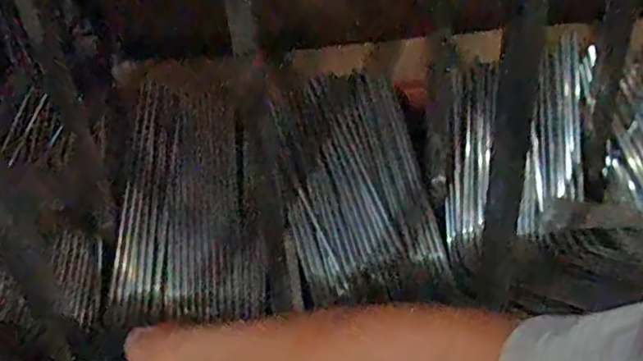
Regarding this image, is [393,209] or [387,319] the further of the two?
[393,209]

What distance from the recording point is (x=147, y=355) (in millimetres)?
521

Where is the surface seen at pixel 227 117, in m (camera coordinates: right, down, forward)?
(-0.159, -0.106, 1.026)

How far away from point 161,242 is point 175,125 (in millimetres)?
201

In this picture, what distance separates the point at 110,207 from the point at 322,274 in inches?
14.91

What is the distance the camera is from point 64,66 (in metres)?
0.956

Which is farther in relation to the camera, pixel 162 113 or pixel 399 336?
pixel 162 113

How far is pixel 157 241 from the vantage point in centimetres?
103.2

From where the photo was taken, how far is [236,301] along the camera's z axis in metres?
1.047

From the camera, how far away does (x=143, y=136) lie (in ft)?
3.354

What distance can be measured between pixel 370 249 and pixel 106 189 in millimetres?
463

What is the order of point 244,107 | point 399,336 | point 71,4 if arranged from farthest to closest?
1. point 244,107
2. point 71,4
3. point 399,336

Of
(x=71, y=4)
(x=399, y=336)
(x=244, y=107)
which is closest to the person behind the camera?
(x=399, y=336)

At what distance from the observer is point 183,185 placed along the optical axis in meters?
1.045

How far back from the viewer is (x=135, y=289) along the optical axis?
103.0cm

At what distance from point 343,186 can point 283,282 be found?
19.9cm

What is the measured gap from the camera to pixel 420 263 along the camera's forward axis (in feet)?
3.442

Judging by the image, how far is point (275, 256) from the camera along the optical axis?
3.479 ft

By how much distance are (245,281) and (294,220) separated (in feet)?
0.450

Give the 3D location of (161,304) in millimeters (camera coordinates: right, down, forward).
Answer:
(-271, 210, 1023)

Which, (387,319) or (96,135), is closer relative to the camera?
(387,319)

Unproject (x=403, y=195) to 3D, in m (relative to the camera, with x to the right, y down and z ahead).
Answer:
(0.146, 0.027, 1.084)

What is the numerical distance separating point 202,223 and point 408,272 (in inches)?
14.44
